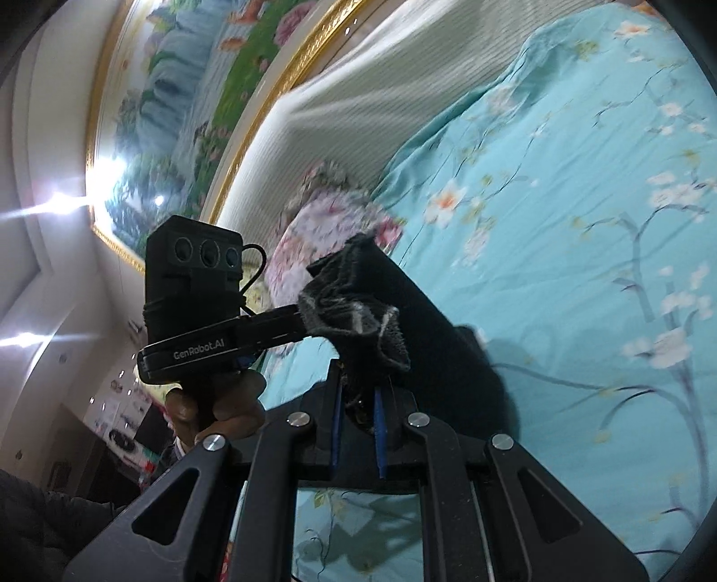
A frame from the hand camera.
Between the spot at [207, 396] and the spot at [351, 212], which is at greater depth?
The spot at [351, 212].
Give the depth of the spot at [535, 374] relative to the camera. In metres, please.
0.157 m.
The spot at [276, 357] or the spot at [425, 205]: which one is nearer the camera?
The spot at [425, 205].
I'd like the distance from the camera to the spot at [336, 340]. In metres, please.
0.115 m.
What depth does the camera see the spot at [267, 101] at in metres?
0.658 m.
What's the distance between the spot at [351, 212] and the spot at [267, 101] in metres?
0.490 m.
